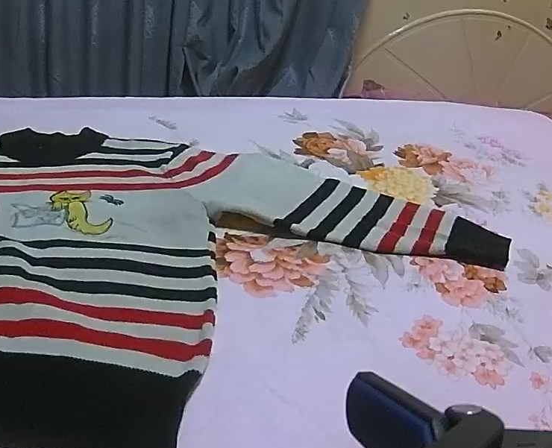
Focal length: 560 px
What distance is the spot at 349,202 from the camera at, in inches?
29 in

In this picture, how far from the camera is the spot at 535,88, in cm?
240 cm

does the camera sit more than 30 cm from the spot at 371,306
Yes

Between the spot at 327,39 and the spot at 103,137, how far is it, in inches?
54 in

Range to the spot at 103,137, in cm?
81 cm

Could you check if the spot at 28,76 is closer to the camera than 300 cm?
Yes

